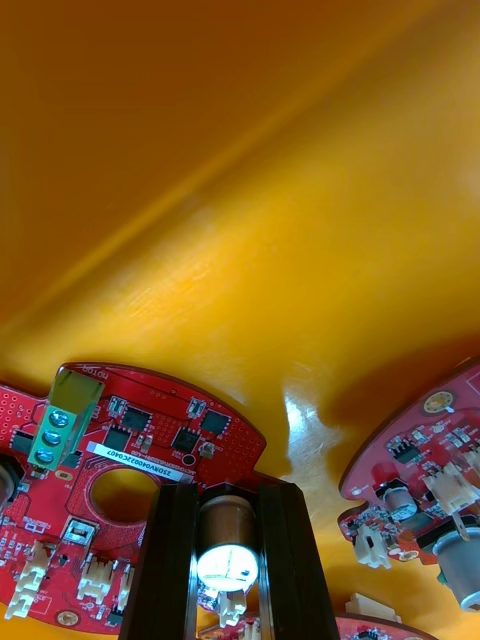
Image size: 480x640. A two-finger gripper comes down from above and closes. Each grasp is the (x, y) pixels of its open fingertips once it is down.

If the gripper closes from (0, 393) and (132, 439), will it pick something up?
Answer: Yes

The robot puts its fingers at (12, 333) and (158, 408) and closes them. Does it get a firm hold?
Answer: No

